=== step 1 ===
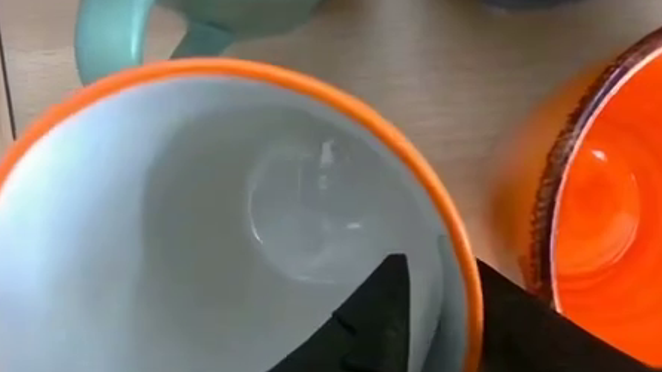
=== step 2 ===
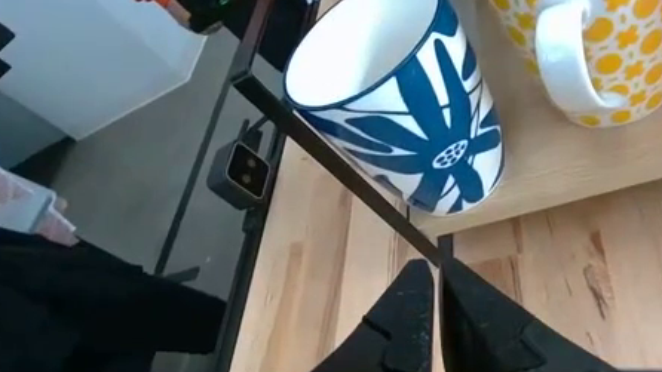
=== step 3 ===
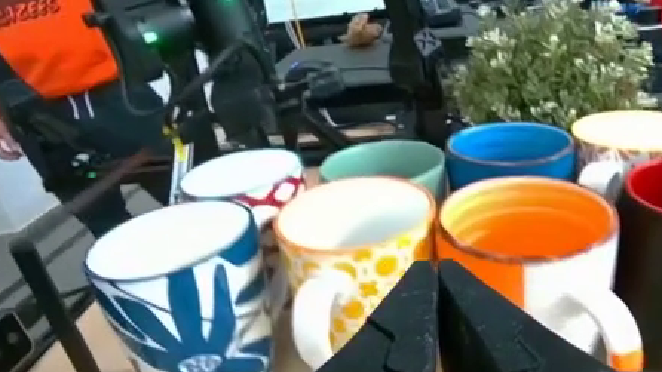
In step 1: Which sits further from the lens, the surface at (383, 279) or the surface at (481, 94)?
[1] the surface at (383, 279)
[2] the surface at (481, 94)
[2] the surface at (481, 94)
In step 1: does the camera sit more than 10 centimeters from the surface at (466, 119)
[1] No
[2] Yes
[2] Yes
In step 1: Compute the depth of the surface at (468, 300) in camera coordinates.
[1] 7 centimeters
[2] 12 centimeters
[1] 7 centimeters
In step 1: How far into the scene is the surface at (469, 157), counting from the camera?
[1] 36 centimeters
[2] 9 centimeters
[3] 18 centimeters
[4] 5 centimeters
[3] 18 centimeters
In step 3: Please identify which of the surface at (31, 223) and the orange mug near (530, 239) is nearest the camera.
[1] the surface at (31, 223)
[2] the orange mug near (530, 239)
[2] the orange mug near (530, 239)
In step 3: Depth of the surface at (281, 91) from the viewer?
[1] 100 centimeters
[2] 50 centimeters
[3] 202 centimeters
[2] 50 centimeters
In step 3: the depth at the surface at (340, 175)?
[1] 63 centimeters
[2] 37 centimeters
[2] 37 centimeters
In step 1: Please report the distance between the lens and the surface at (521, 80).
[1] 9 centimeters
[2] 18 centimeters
[2] 18 centimeters
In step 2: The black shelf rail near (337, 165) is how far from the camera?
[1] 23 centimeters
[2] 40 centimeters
[1] 23 centimeters
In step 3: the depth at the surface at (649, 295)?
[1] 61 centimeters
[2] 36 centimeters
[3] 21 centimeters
[3] 21 centimeters
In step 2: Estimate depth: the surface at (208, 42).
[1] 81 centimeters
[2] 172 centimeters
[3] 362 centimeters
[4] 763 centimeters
[3] 362 centimeters
